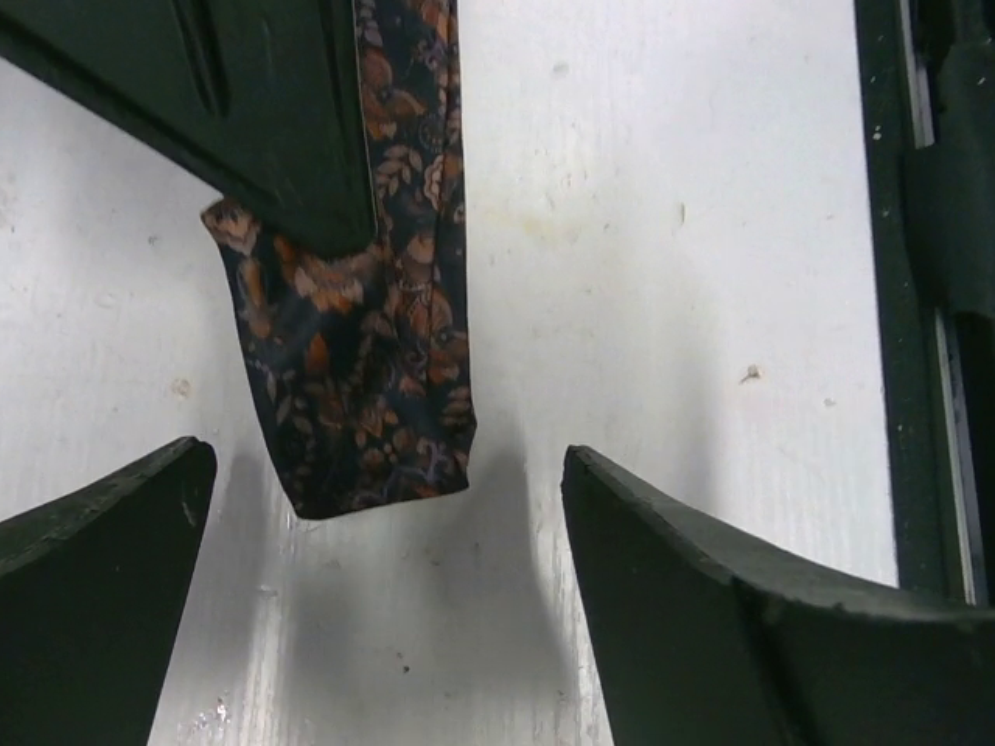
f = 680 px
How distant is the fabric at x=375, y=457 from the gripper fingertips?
The fabric at x=375, y=457 is 10 millimetres away.

